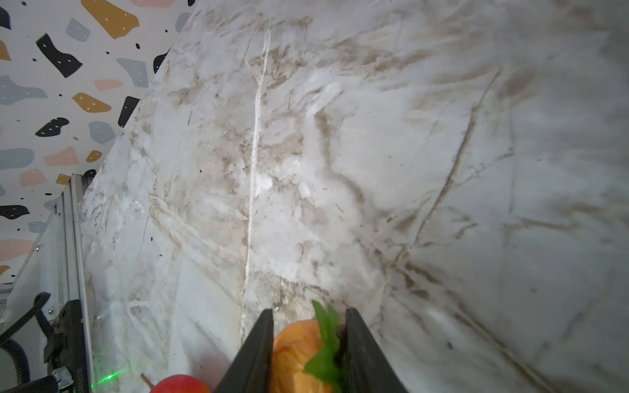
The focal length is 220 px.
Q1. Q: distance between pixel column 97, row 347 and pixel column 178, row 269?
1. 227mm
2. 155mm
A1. 2

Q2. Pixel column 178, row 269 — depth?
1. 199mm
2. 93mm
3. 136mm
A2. 1

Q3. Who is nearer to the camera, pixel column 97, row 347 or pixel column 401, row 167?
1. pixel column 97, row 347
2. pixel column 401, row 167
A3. 2

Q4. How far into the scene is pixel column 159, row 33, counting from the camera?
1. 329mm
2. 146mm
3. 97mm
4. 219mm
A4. 1

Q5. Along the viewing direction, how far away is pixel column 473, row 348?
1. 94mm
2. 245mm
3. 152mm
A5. 1

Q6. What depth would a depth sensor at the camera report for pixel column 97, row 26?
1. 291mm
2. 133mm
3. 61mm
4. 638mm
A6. 1

